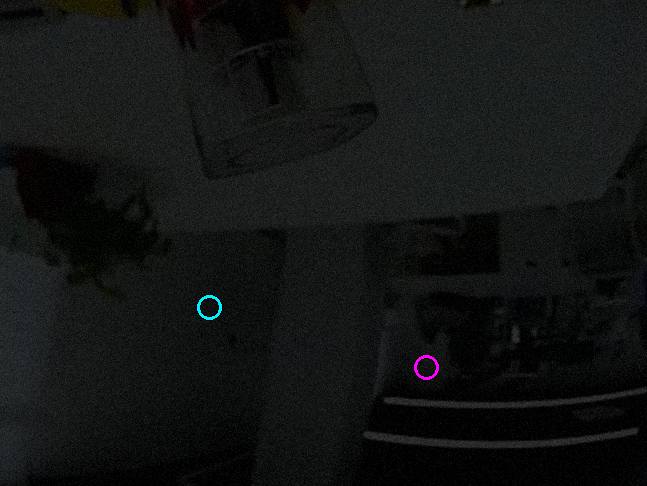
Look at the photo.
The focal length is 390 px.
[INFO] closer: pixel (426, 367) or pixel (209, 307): Pixel (209, 307).
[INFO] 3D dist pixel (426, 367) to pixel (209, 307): 12.3 ft.
